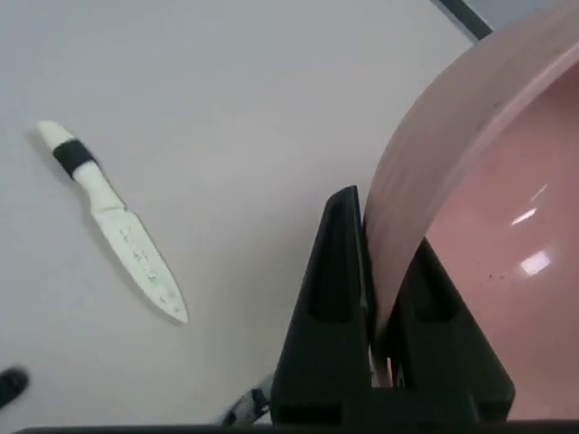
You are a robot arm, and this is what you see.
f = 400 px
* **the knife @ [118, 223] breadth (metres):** 0.025
